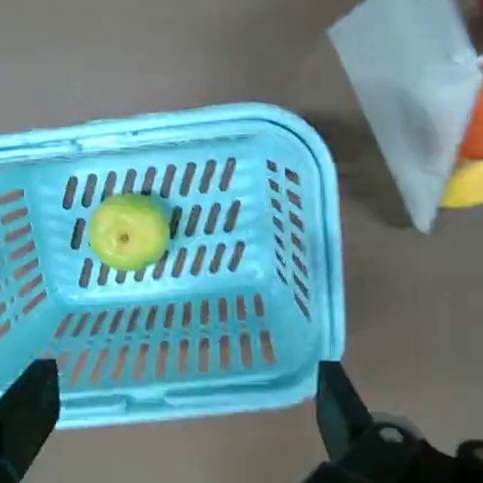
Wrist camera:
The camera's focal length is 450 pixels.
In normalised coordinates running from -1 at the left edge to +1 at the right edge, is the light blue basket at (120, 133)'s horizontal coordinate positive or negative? Negative
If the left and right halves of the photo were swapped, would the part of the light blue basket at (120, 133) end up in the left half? No
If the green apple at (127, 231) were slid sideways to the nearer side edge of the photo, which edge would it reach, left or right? Left
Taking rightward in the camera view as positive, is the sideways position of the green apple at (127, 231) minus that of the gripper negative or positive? Negative
